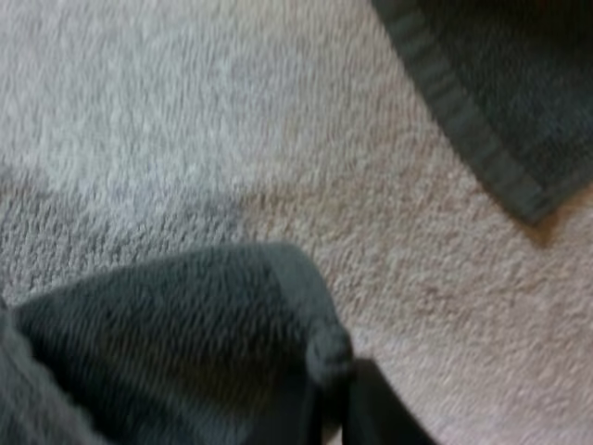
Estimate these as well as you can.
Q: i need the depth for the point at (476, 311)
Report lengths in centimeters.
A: approx. 22.1 centimeters
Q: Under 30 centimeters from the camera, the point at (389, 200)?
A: yes
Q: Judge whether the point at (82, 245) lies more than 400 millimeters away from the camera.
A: no
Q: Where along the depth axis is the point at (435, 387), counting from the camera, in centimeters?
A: approx. 22.2 centimeters
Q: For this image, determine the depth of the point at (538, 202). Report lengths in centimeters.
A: approx. 21.9 centimeters
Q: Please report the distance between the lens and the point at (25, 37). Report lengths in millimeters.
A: approx. 226 millimeters
